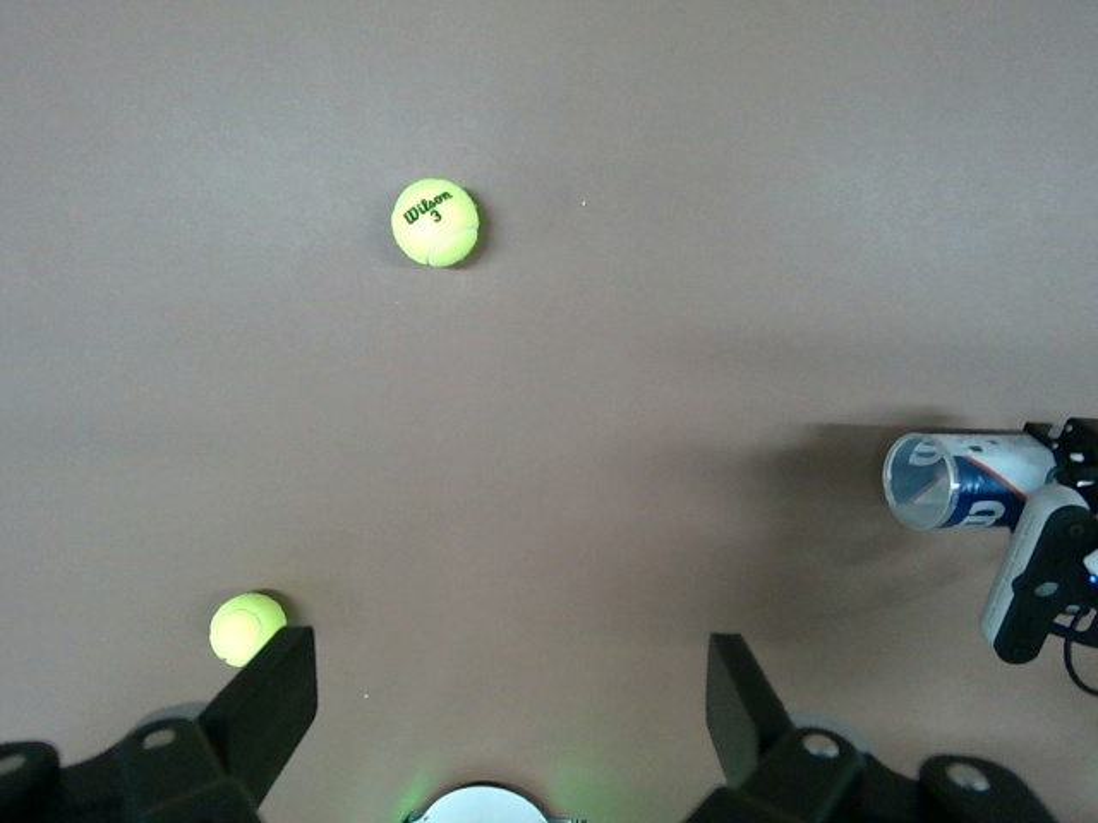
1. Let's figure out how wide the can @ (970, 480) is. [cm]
6.9 cm.
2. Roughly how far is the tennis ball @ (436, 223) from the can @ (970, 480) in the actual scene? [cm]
43.1 cm.
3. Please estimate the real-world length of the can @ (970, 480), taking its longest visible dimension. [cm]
12.4 cm.
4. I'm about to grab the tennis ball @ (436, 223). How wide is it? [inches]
2.7 in.
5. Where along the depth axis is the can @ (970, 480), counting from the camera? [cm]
46.1 cm.
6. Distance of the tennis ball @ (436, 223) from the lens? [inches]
20.2 in.
